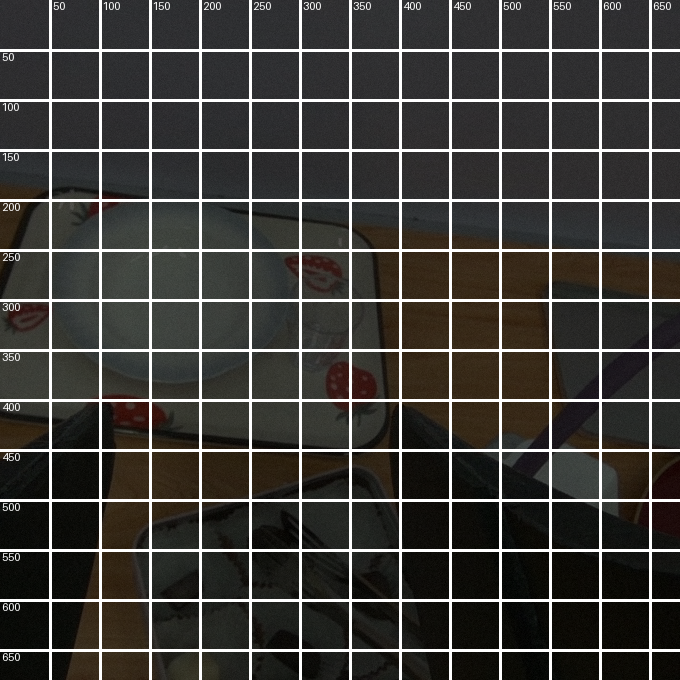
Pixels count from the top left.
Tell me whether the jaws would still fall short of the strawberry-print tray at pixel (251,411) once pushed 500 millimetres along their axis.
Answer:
No.
